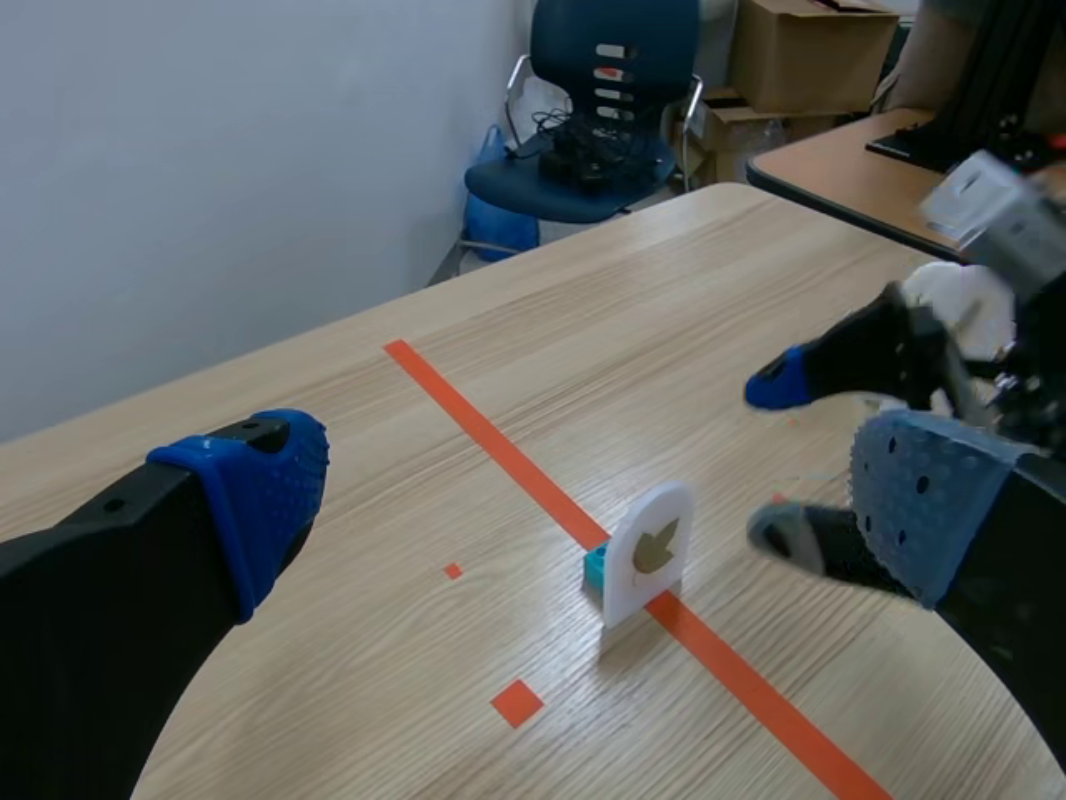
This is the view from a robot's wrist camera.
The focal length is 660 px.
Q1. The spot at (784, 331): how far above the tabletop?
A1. Approximately 0.000m.

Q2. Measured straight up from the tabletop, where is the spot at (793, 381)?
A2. Approximately 0.135m.

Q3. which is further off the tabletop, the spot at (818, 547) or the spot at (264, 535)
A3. The spot at (264, 535).

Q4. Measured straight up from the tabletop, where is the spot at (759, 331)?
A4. Approximately 0.000m.

